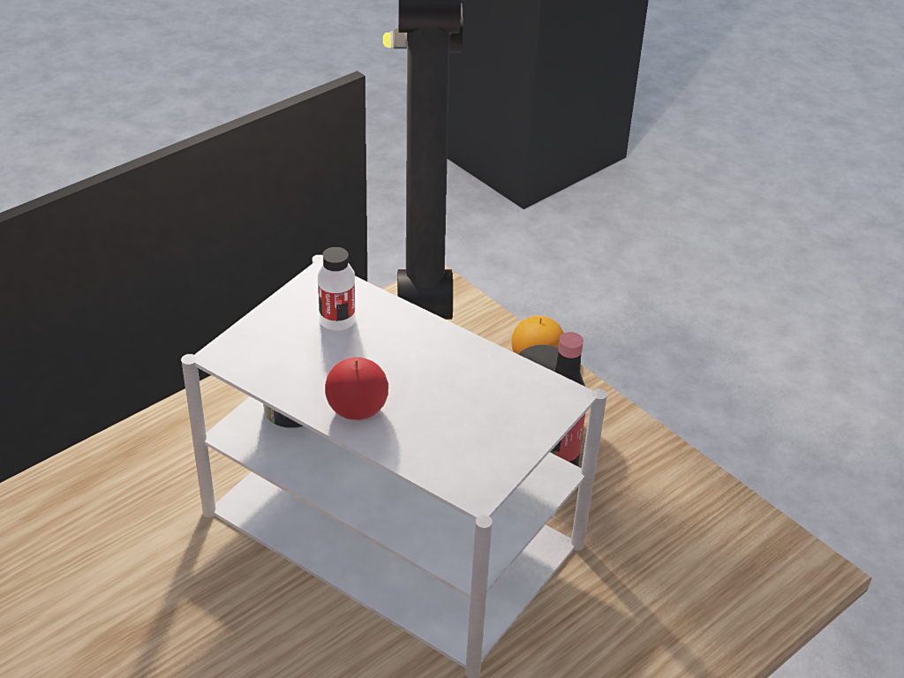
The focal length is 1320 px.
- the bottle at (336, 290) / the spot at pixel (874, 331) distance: 1.8 m
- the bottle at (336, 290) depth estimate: 1.5 m
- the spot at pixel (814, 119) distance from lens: 3.7 m
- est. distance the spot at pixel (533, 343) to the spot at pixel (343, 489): 0.4 m
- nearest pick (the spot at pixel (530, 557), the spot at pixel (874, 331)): The spot at pixel (530, 557)
